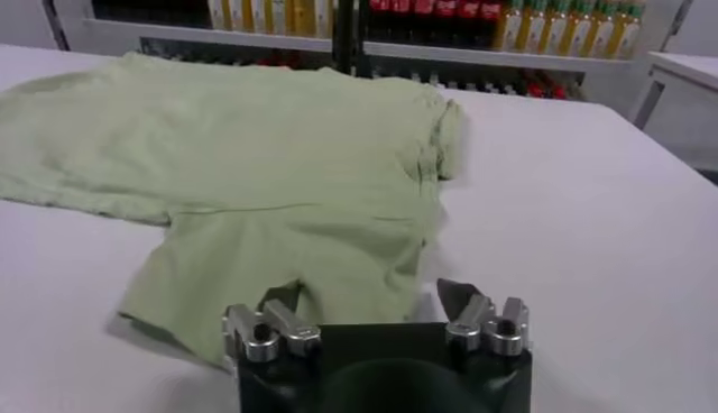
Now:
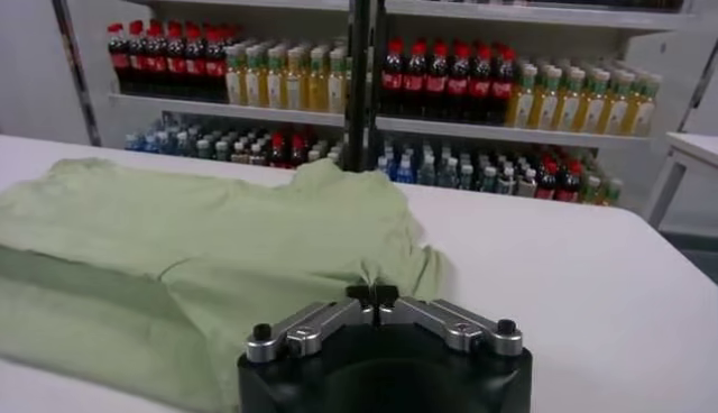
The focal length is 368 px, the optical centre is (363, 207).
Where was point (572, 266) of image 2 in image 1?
[547, 141]
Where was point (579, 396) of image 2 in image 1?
[545, 218]
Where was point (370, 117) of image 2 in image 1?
[358, 41]
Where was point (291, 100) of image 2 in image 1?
[276, 24]
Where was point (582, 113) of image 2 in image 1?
[569, 36]
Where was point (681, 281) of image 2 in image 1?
[641, 151]
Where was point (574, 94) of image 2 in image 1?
[562, 15]
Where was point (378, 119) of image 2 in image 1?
[366, 44]
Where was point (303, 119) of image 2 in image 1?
[289, 45]
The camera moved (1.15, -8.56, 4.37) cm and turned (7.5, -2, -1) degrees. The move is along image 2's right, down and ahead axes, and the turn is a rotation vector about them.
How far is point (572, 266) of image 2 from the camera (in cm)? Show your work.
Match in image 1: (547, 141)
Lens distortion: small
Corrected for the turn = (547, 141) rotated by (-7.5, 2, 1) degrees = (561, 192)
Shift in y = 192 − 266 = -74 px
Pixels from centre = 192 − 207 = -15 px
Depth = (focal length × move down − pixels from centre × move ahead) / shift = (368 × (-8.56) − (-15) × 4.37) / (-74) = (-3150.08 − (-65.55)) / (-74) = -3084.53 / (-74) = 41.7 cm
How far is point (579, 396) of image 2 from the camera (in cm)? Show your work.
Match in image 1: (545, 218)
Lens distortion: small
Corrected for the turn = (545, 218) rotated by (-7.5, 2, 1) degrees = (563, 271)
Shift in y = 271 − 396 = -125 px
Pixels from centre = 271 − 207 = 64 px
Depth = (focal length × move down − pixels from centre × move ahead) / shift = (368 × (-8.56) − 64 × 4.37) / (-125) = (-3150.08 − 279.68) / (-125) = -3429.76 / (-125) = 27.4 cm
